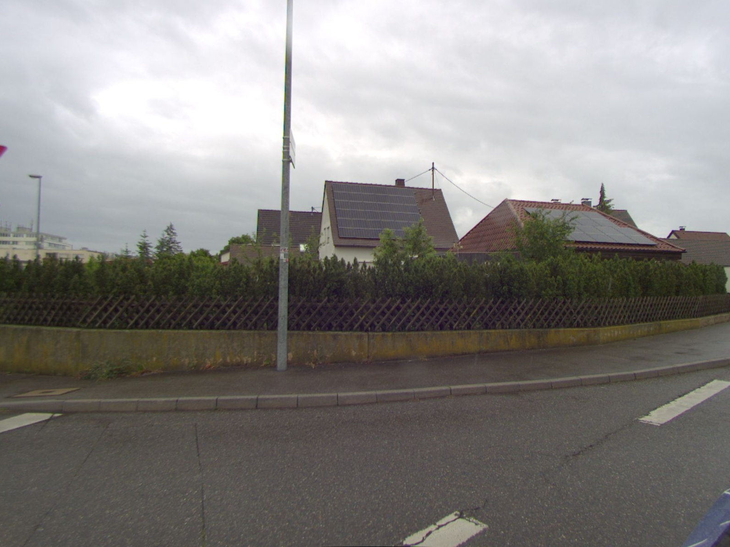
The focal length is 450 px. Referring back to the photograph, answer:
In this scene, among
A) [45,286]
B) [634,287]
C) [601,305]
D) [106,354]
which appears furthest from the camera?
[634,287]

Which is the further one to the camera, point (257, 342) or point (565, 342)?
point (565, 342)

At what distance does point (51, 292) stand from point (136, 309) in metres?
1.75

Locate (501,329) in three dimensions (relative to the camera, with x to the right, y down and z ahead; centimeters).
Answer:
(258, 103, 852)

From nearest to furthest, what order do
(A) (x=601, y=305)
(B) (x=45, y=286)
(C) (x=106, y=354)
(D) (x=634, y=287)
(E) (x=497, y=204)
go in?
(C) (x=106, y=354) < (B) (x=45, y=286) < (A) (x=601, y=305) < (D) (x=634, y=287) < (E) (x=497, y=204)

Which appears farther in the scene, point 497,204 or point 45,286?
point 497,204

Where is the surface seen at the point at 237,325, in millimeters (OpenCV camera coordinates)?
(-2249, 883, 8065)

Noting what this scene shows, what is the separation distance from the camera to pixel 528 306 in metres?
8.79

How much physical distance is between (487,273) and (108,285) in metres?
6.90

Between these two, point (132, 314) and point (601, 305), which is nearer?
point (132, 314)

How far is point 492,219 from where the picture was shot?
22422 millimetres

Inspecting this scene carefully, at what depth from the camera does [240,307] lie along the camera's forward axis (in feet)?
26.6

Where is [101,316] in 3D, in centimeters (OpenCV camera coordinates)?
(-461, 71, 803)

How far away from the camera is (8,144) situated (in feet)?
28.0

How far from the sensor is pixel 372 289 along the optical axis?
8162 millimetres

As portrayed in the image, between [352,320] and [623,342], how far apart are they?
19.2 ft

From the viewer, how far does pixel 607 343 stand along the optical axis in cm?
916

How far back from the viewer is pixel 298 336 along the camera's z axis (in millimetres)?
7804

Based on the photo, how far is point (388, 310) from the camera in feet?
26.8

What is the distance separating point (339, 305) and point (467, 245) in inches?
656

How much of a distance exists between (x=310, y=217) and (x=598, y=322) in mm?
46557

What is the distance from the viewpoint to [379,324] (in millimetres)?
7834

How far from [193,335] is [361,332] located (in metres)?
2.87
